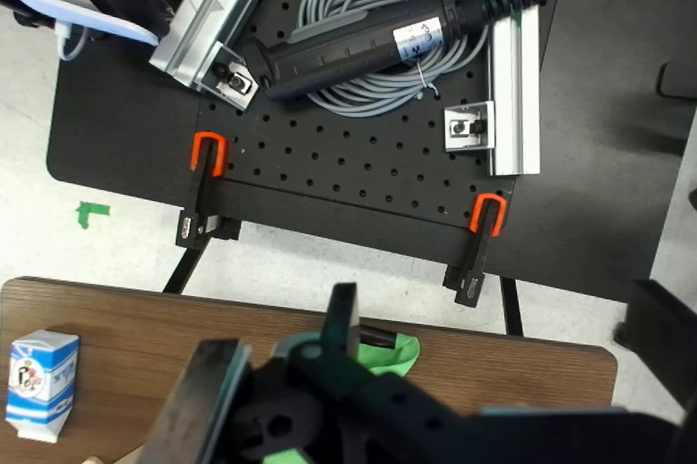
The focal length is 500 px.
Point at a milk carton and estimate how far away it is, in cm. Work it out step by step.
Position in the image: (43, 384)
Endpoints: (35, 439), (46, 330)
Apparent span = sqrt((46 - 35)**2 + (439 - 330)**2) = 110 px
Actual span ~ 10.4 cm
Depth = focal length * actual span / apparent span = 500 * 10.4 / 110 = 47.3 cm
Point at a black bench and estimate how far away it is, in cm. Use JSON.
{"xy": [600, 156], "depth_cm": 47.9}
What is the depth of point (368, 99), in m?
0.463
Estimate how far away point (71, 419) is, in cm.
50.5
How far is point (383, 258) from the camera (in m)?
1.187
